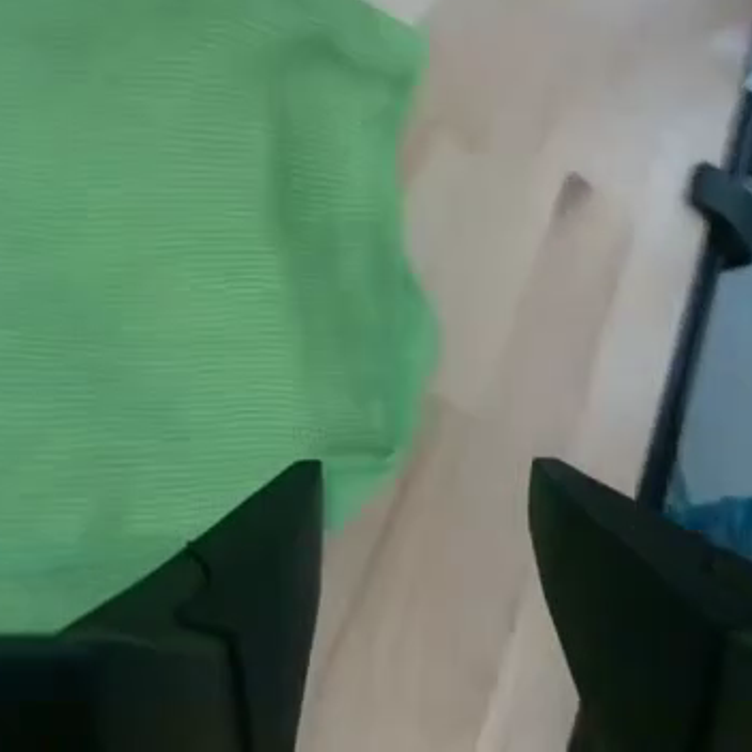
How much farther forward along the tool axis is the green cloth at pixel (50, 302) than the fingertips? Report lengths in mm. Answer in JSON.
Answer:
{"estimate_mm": 79}
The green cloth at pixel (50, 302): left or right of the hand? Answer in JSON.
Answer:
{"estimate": "left"}
